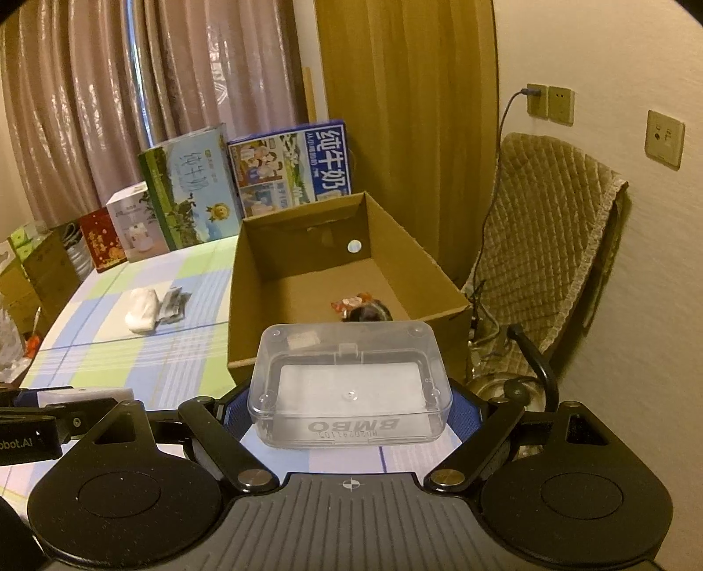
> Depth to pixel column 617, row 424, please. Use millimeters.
556 mm
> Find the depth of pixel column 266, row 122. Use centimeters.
142.3 cm
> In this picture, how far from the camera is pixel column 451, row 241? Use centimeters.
102.4 cm
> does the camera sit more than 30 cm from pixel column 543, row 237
yes
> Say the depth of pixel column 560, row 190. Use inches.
22.7 in
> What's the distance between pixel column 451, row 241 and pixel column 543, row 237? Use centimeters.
38.3 cm
